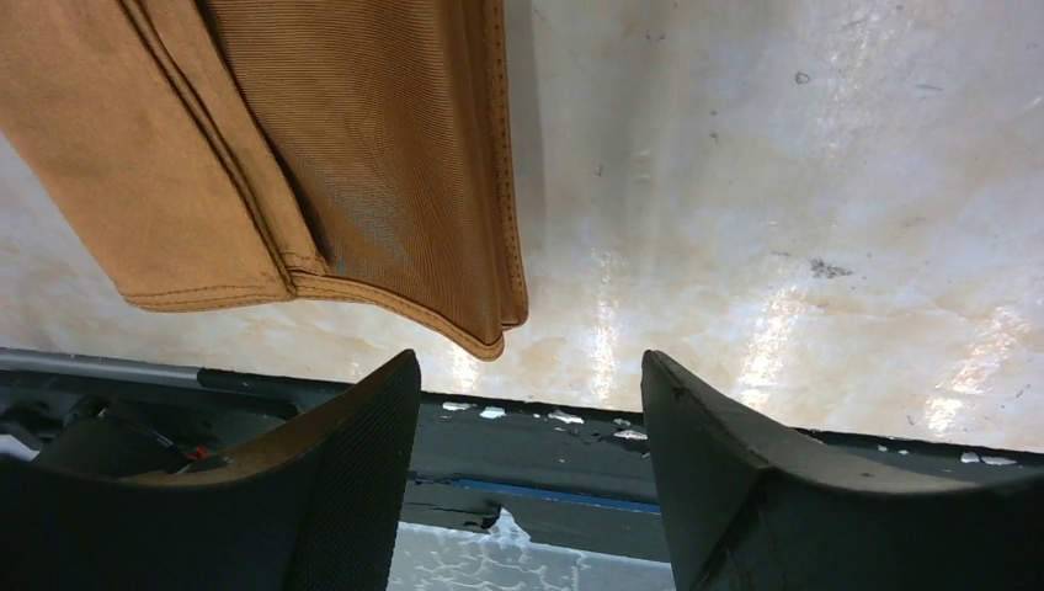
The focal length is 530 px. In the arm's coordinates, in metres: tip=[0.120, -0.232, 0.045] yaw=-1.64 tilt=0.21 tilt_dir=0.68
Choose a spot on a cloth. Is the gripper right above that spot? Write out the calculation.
Cloth: pixel (262, 142)
Spot straight below the gripper: (547, 281)
Offset right in the image ≈ -0.082 m
Offset up in the image ≈ 0.046 m
Image right, in the arm's axes = (cos(yaw), sin(yaw)) = (cos(-1.64), sin(-1.64)) = (-0.069, -0.998)
Image up, in the arm's axes = (-sin(yaw), cos(yaw)) = (0.998, -0.069)
Move = offset right · image right + offset up · image up = -0.082 · (-0.069, -0.998) + 0.046 · (0.998, -0.069) = (0.052, 0.079) m
Goal = tip + move = (0.120, -0.232) + (0.052, 0.079) = (0.172, -0.153) m
Distance to move = √(0.052² + 0.079²) = 0.095 m
Lined up (within 0.02 m)? 0.095 ≥ 0.02, so no
